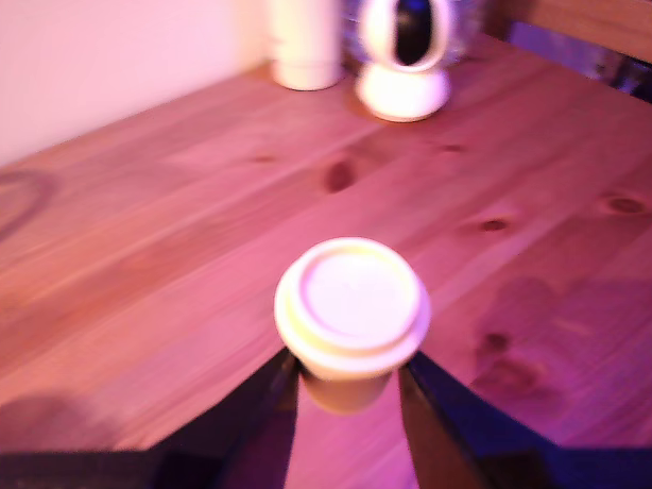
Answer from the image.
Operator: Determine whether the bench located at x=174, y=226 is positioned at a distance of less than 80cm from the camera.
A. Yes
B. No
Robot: A
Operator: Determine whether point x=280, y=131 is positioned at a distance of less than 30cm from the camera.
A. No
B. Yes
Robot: A
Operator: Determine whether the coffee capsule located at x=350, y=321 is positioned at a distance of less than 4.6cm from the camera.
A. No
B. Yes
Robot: A
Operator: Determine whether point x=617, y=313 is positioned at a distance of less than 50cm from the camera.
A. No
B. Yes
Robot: B
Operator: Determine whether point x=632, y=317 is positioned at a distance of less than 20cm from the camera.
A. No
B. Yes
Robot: A
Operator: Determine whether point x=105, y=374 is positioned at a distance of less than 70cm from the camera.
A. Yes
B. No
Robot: A
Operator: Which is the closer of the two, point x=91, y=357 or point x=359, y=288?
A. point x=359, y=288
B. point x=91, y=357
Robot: A
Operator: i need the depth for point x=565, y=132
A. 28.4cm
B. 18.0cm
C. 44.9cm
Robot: C
